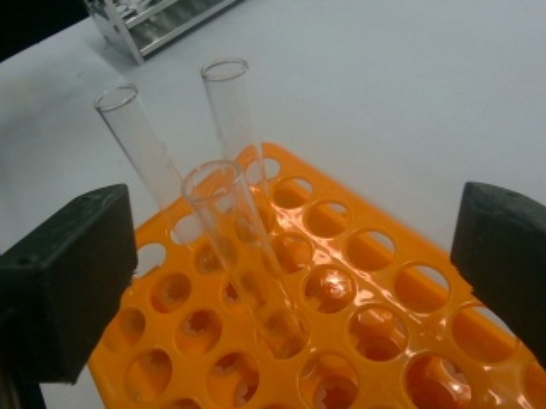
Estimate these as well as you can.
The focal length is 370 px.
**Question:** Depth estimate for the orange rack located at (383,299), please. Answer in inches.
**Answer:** I'd say 5.0in.

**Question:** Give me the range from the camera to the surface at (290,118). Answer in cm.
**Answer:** Roughly 27.6cm.

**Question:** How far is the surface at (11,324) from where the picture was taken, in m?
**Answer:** Looks like 0.060m.

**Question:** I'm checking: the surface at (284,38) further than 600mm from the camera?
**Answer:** No.

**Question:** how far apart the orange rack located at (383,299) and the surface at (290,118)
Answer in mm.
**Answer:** Best guess: 178mm.

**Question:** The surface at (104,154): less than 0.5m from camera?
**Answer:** Yes.

